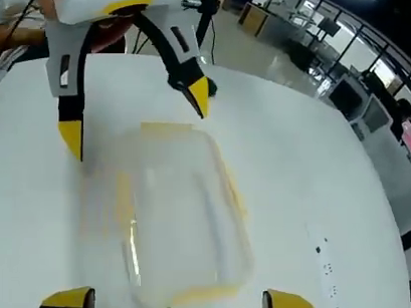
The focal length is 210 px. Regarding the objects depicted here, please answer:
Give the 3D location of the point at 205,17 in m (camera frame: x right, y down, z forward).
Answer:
(0.019, -0.500, 0.657)

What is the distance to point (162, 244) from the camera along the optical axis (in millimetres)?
218

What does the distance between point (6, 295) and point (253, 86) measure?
63.6 centimetres

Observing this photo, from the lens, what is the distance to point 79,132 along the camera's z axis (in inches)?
6.24

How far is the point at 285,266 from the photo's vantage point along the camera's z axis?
0.25 metres

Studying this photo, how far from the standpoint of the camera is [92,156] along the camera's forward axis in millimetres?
255

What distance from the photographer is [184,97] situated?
1.310 ft

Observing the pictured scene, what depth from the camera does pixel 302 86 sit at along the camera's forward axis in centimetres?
288.8

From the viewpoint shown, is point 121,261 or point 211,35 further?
point 211,35

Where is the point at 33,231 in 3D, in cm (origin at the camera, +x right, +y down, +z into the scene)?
(-19.1, 8.0, 16.8)

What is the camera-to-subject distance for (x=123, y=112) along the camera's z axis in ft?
1.06

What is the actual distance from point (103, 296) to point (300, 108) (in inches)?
24.79

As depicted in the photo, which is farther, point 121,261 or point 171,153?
point 171,153

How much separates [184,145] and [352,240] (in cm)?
38.5

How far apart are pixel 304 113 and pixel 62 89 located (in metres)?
0.59

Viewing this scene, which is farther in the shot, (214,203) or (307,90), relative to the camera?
(307,90)

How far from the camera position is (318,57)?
12.330 feet
